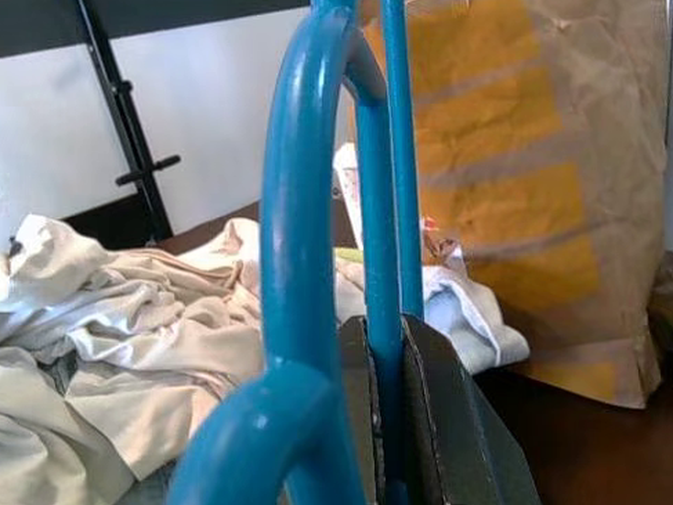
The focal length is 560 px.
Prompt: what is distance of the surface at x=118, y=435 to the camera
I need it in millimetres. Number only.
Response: 298

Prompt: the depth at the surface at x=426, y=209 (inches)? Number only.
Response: 12.3

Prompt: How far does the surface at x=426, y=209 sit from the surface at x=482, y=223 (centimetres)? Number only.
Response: 3.2

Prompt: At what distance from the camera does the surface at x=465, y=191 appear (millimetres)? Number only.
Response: 300

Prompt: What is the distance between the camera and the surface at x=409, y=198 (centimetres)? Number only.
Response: 11.9

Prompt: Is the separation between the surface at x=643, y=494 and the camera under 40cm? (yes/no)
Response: Yes

